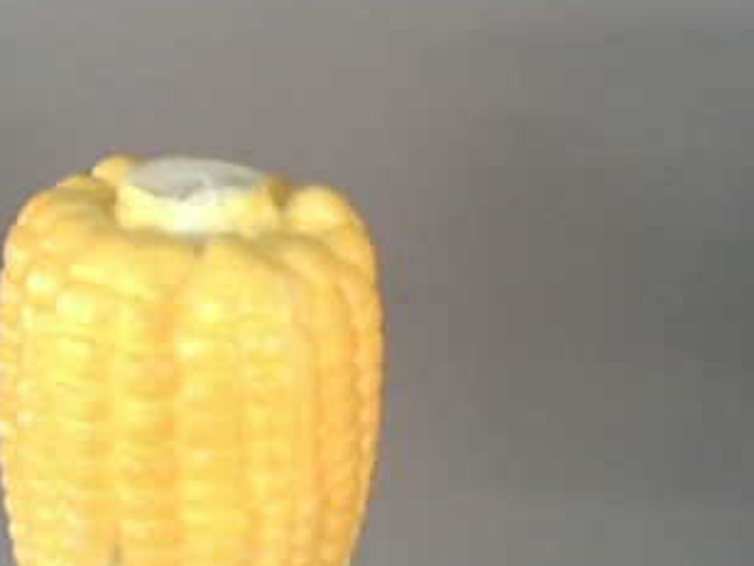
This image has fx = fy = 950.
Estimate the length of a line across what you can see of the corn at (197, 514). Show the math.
Actual size ≈ 5.2 cm
Endpoints: (8, 514), (361, 514)
Apparent size = 361 - 8 = 353 px
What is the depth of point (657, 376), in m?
0.410
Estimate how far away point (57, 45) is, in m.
0.379
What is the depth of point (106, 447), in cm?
12.4
